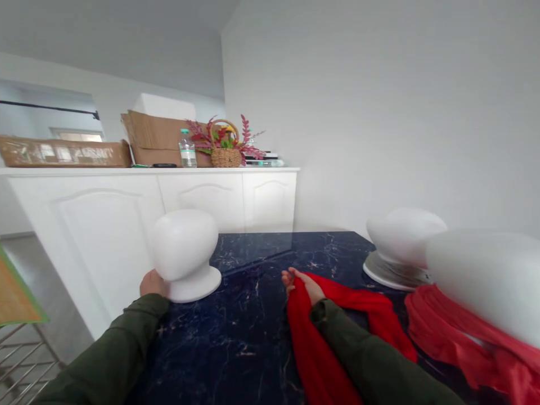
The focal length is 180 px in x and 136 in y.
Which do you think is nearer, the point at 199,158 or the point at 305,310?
the point at 305,310

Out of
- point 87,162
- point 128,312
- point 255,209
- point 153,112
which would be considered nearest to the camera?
point 128,312

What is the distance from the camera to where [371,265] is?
561 millimetres

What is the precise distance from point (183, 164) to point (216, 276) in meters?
0.667

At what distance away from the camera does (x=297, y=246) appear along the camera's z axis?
30.28 inches

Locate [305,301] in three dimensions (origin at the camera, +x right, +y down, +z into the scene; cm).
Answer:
(7.2, 26.6, 35.3)

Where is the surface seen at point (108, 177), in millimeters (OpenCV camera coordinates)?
(-611, -125, 647)

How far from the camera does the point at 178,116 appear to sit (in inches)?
31.85

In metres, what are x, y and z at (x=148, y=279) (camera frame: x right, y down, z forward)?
(-0.314, 0.262, 0.432)

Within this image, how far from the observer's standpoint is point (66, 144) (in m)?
0.572

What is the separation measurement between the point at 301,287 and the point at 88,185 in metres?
0.841

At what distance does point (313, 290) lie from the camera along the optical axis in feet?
1.231

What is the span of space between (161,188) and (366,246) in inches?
37.60

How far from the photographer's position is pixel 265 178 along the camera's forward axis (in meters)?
1.046

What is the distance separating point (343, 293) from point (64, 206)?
0.997 m

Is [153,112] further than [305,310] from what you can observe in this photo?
Yes

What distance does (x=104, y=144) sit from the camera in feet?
2.021

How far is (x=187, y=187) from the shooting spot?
80.7 cm

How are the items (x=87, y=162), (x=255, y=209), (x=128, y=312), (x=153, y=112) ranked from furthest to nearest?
(x=255, y=209), (x=153, y=112), (x=87, y=162), (x=128, y=312)

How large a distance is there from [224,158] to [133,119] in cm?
38.9

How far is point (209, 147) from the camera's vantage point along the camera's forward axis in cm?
86.2

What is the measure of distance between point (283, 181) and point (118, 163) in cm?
82.1

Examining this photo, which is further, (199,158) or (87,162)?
(199,158)
